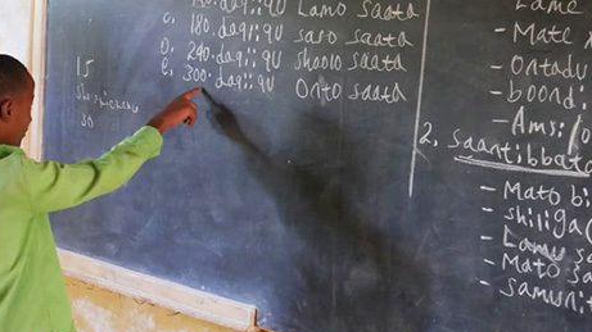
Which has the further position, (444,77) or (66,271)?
(66,271)

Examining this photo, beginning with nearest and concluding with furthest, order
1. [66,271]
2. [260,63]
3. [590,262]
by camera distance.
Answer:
[590,262] → [260,63] → [66,271]

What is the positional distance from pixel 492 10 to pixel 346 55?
404 mm

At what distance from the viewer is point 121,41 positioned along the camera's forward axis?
133 inches

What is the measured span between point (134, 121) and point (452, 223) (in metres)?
1.08

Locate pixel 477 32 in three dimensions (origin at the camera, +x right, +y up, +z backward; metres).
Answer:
(0.40, 0.30, -2.68)

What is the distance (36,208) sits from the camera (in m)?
2.75

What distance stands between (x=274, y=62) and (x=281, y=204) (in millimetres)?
371

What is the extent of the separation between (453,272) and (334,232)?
1.14 ft

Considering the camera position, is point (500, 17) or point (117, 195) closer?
point (500, 17)

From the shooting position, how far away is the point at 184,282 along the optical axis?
3.30 metres

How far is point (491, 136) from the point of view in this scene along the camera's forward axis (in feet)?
8.75

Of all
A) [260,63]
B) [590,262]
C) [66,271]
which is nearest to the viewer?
[590,262]

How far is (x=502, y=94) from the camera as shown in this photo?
2647mm

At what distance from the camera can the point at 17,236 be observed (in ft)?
8.94

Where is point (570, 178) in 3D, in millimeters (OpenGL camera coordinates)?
(580, -28, -2561)

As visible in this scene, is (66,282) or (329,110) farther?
(66,282)

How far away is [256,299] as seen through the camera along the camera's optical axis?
124 inches

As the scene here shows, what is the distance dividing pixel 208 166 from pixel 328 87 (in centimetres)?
45

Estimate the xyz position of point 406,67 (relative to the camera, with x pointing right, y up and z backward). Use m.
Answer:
(0.26, 0.23, -2.80)

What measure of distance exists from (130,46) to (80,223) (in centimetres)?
61

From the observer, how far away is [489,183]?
2675 millimetres

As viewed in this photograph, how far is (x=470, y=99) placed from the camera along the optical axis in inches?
106
